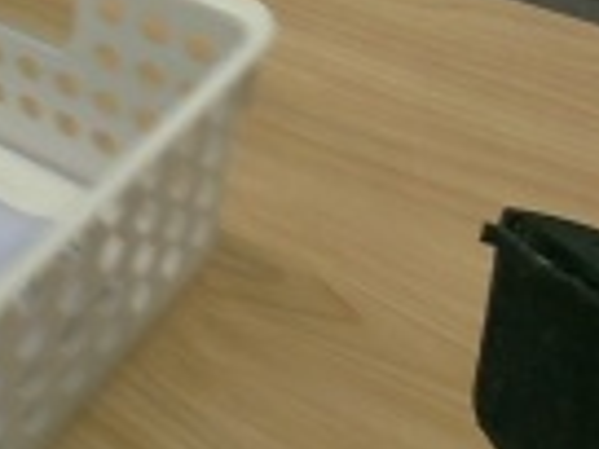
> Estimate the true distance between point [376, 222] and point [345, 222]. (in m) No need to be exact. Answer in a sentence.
Measured in 3D, the distance from point [376, 222] to point [345, 222] is 0.01m.
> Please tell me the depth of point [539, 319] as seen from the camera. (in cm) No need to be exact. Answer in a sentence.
Along the camera's viewing axis, point [539, 319] is 10cm out.
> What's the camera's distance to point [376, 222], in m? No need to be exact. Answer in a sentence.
The camera is separated from point [376, 222] by 0.31m.
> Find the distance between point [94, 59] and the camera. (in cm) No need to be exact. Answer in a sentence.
Along the camera's viewing axis, point [94, 59] is 27cm out.
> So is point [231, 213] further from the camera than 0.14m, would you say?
Yes.
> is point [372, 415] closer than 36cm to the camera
Yes.
